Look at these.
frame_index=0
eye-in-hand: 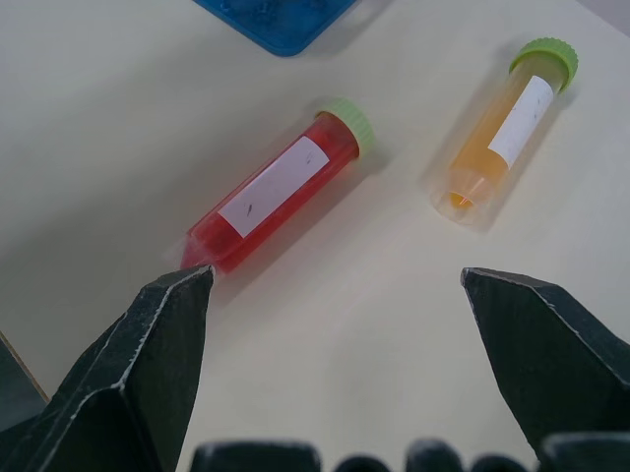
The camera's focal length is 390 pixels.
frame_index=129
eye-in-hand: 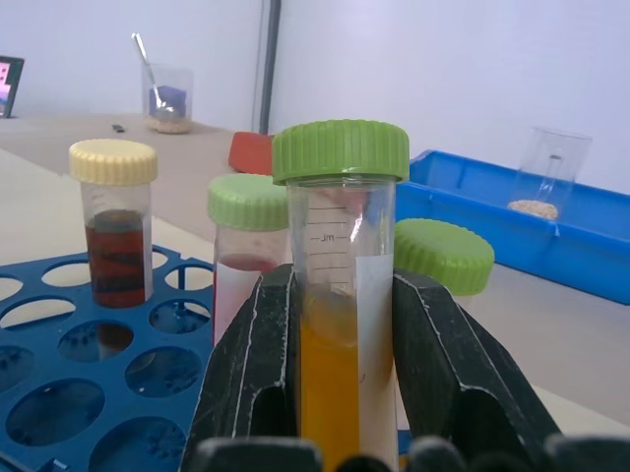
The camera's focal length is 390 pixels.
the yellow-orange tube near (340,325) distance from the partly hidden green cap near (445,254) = 47 mm
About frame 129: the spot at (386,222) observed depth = 85 mm
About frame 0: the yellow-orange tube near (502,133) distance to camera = 220 mm
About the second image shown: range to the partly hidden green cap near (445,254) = 114 mm
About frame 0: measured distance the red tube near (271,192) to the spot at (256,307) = 57 mm
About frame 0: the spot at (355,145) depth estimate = 209 mm
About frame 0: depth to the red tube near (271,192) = 187 mm
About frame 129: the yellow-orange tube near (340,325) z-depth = 83 mm
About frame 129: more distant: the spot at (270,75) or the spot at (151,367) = The spot at (270,75)
